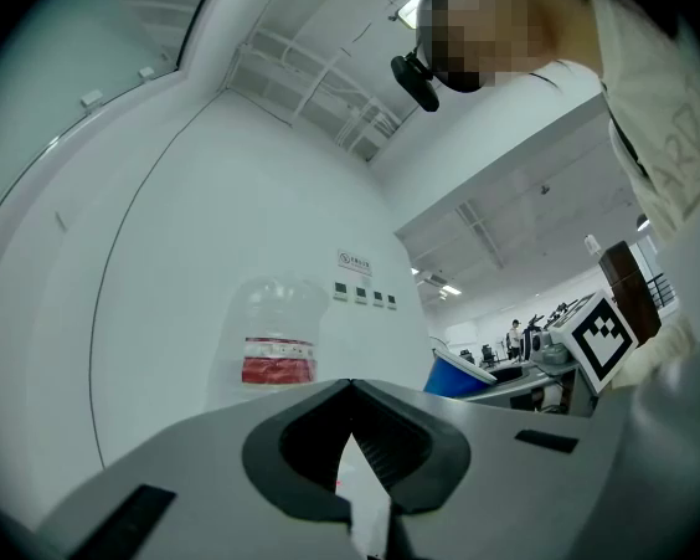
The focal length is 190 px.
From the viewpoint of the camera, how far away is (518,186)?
234.8 centimetres

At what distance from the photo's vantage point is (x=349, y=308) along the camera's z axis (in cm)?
93.9

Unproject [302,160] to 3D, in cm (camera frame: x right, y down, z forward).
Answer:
(-35.8, -88.8, 124.7)

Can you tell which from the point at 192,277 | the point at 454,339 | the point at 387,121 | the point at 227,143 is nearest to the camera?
the point at 192,277

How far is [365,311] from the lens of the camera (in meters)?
1.01

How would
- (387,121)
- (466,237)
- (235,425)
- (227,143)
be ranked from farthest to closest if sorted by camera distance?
1. (466,237)
2. (387,121)
3. (227,143)
4. (235,425)

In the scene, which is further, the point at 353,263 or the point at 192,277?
the point at 353,263

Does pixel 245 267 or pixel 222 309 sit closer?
pixel 222 309

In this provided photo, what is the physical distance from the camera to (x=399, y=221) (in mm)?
1688

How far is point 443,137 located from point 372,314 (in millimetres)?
1725

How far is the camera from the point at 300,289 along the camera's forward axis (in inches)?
19.79

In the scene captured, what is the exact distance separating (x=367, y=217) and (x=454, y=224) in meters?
2.45

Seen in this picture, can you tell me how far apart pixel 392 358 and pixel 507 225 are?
4026mm

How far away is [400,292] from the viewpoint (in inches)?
52.46

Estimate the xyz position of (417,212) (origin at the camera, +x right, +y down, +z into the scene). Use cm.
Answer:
(58.6, -59.0, 153.0)

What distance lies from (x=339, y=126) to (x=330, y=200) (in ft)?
4.22

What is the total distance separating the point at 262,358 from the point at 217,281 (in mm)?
385

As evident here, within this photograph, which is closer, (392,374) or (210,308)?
(210,308)

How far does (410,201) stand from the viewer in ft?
5.31

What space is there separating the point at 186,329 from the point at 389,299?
1.06 m

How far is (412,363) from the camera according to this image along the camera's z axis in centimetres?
109.0

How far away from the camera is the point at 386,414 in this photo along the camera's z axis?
0.07 metres

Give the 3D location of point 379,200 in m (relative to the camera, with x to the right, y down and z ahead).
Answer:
(0.292, -0.811, 1.810)
